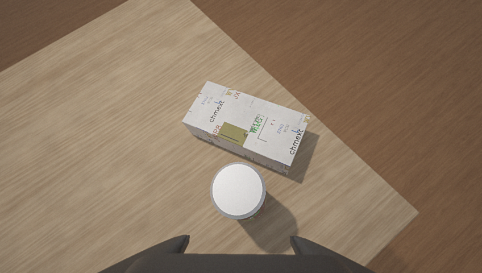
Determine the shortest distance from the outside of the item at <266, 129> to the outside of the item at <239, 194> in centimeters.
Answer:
About 3.5 centimeters.
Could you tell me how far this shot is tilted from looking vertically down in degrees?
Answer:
About 24 deg.
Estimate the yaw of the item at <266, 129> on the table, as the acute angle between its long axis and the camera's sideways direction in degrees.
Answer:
About 26 deg.
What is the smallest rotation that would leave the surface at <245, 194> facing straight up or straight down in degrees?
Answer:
About 0 deg.
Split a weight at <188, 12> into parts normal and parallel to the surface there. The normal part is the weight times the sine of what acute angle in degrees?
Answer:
About 90 deg.
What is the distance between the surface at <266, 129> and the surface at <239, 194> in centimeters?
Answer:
About 13.4 centimeters.
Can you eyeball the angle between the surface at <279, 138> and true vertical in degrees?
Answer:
About 90 deg.
